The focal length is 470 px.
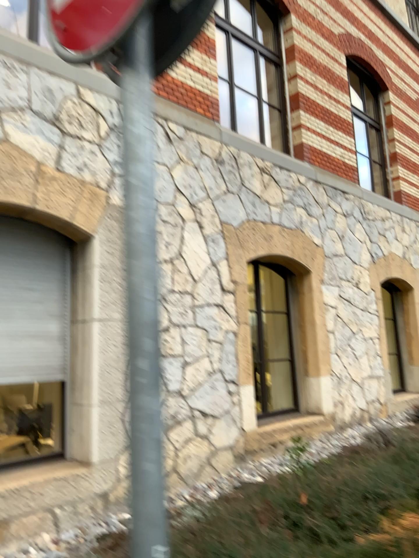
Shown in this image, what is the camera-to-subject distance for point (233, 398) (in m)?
4.79

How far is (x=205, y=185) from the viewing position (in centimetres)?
499

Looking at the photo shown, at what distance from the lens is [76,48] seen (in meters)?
1.10

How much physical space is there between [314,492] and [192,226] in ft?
8.71

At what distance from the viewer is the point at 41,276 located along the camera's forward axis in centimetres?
389

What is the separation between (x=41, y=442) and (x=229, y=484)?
1707 mm

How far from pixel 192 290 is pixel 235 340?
803 millimetres

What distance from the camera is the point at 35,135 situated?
366 cm

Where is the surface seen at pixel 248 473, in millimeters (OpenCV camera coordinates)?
(381, 1896, 4430)

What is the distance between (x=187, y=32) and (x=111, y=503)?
3.41m

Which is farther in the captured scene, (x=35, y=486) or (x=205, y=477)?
(x=205, y=477)

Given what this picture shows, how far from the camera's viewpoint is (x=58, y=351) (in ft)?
12.9

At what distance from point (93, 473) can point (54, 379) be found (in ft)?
2.68

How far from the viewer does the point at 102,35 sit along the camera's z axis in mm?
1078

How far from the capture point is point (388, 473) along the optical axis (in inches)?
122

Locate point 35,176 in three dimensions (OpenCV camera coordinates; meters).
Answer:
(-1.34, -0.74, 3.61)

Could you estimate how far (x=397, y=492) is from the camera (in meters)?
2.85

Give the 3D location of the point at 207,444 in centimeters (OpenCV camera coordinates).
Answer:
(-1, 164, 447)

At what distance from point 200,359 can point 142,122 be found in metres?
3.64
